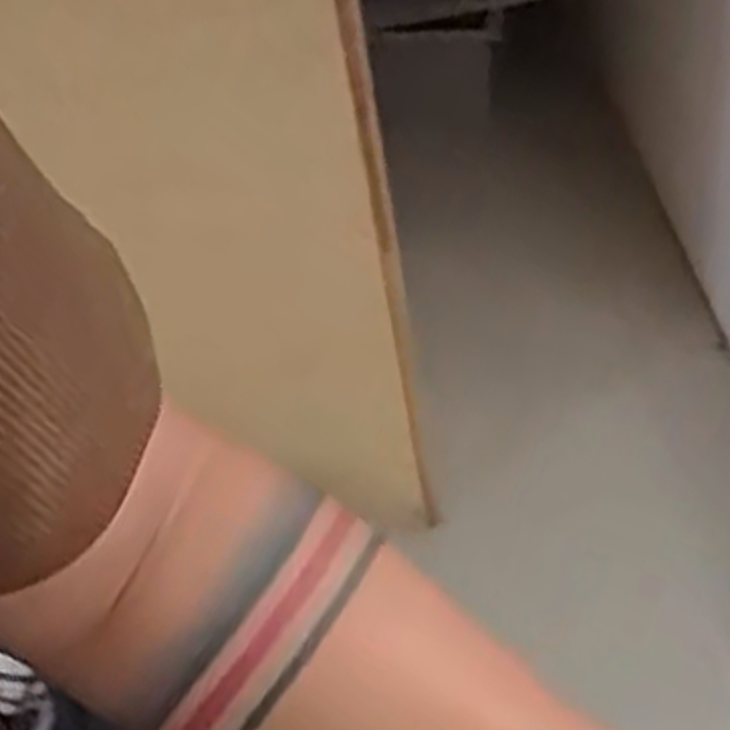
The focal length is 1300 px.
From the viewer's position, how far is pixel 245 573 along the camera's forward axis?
0.43m

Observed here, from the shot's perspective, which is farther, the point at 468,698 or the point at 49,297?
the point at 468,698

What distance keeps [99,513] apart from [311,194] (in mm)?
1090

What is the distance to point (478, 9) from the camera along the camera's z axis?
244.6 centimetres

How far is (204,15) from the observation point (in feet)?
4.56

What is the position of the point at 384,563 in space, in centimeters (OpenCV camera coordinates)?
(0.7, 6.6, 44.3)

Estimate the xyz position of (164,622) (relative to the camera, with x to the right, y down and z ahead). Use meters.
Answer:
(-0.065, 0.083, 0.434)

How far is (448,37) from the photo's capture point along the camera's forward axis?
2.54 metres

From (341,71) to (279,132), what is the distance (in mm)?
124

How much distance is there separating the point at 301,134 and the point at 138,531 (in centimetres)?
100.8

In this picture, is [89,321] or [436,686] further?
[436,686]

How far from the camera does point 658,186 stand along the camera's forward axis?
7.264ft

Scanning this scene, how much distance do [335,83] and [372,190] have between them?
143 millimetres

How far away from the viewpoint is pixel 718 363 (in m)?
2.05

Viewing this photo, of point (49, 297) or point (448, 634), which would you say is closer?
point (49, 297)

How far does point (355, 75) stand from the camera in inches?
53.90

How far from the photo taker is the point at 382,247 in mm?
1520

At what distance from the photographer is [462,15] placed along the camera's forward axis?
8.114 ft

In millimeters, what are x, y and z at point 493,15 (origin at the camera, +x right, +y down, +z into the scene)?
(240, -656, 2403)

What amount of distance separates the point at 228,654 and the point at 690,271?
1.84 m

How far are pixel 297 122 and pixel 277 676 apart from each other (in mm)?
1039
